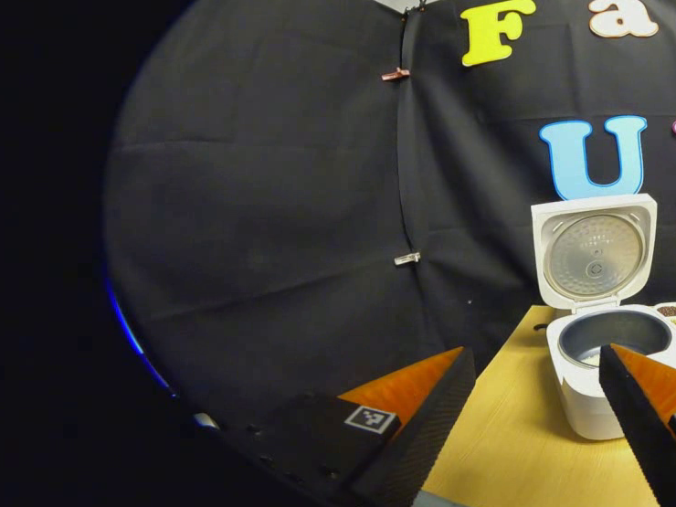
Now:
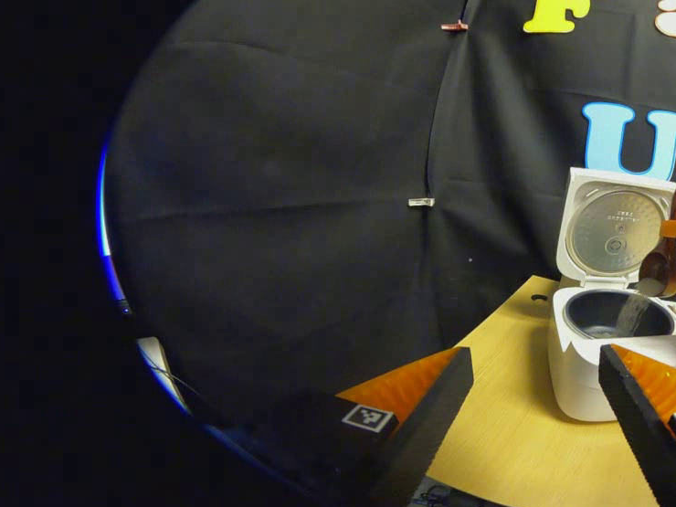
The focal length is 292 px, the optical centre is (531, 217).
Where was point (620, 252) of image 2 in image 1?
[603, 274]
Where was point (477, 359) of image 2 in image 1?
[493, 393]
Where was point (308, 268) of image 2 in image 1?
[317, 339]
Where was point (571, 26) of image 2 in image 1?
[508, 49]
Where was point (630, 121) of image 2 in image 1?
[589, 134]
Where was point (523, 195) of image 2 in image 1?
[504, 231]
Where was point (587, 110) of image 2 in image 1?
[544, 133]
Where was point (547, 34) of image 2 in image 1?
[487, 63]
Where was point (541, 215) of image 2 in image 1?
[525, 247]
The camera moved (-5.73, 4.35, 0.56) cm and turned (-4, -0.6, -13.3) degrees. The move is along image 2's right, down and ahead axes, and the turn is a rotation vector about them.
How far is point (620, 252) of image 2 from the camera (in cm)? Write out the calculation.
Match in image 1: (603, 274)
Lens distortion: too large to triangulate
Estimated depth ≈ 57.4 cm
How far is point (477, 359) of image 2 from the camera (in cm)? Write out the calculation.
Match in image 1: (493, 393)
Lens distortion: too large to triangulate
Estimated depth ≈ 50.2 cm
